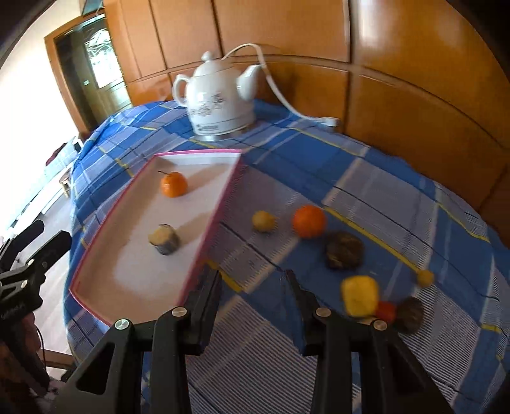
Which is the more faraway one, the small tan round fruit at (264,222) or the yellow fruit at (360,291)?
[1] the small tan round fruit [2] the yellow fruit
[1] the small tan round fruit
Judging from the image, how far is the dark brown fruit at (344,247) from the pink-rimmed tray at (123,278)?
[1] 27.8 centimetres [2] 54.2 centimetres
[1] 27.8 centimetres
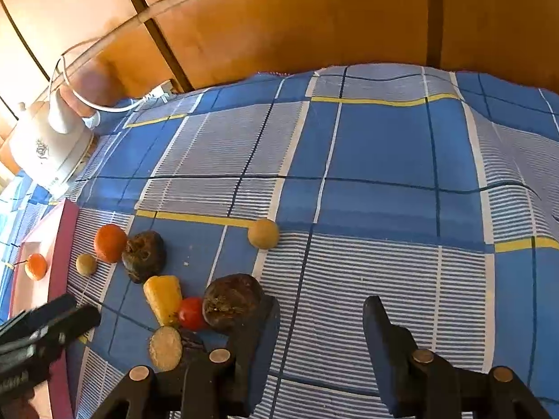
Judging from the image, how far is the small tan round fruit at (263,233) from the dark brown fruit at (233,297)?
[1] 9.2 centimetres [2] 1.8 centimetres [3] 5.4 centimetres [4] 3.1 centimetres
[3] 5.4 centimetres
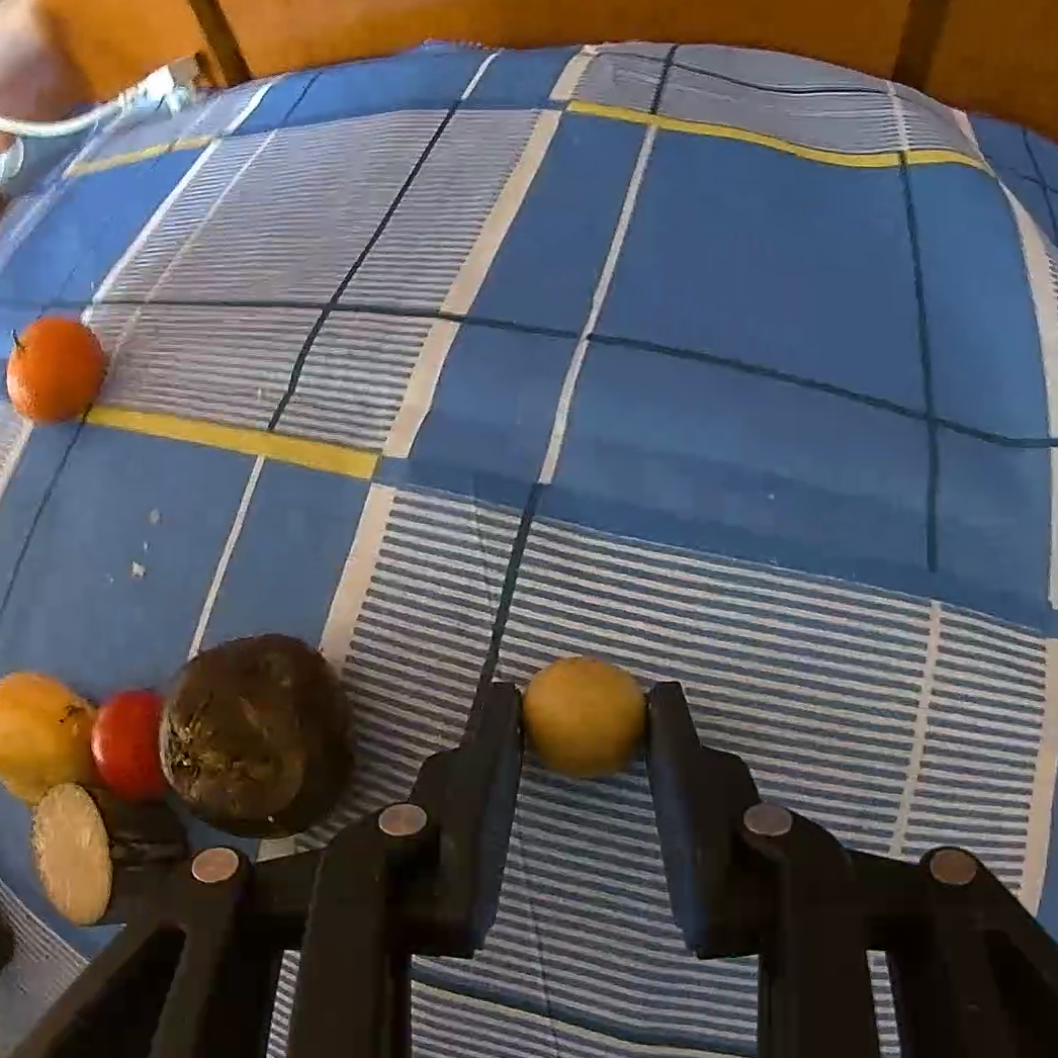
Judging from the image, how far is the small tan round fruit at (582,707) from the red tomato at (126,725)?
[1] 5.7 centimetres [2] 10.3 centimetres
[2] 10.3 centimetres
